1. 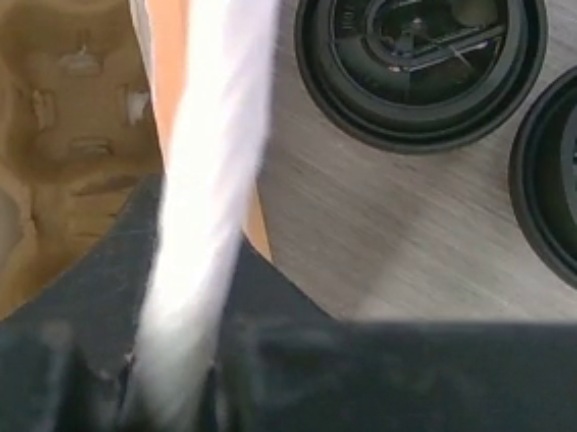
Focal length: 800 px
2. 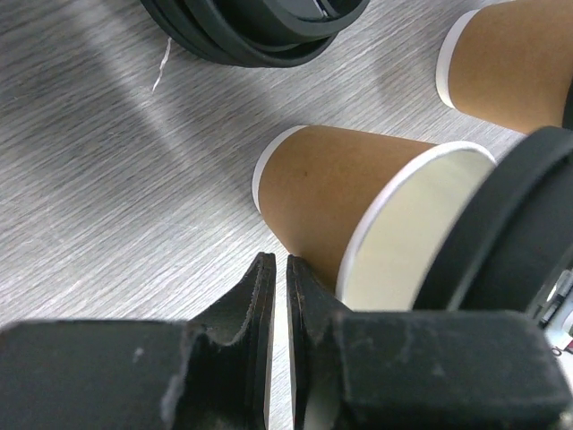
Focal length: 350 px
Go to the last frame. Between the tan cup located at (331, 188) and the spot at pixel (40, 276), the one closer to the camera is the tan cup located at (331, 188).
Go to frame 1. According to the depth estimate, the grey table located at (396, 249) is 0.379m from the camera.
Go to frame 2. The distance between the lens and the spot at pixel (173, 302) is 0.193m.
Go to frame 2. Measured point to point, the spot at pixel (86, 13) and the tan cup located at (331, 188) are 0.107m apart.
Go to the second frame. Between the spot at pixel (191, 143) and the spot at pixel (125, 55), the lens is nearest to the spot at pixel (125, 55).
